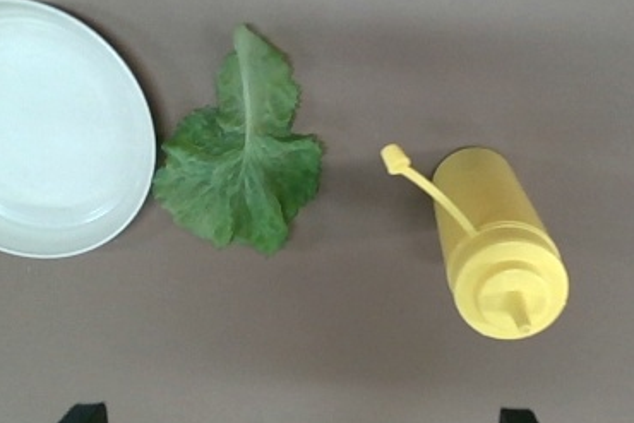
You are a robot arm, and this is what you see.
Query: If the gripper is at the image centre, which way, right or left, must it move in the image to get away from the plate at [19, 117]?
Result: Right.
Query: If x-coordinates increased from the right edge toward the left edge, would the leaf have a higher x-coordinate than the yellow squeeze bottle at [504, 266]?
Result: Yes.
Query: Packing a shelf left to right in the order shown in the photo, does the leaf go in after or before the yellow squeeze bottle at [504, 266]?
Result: Before.
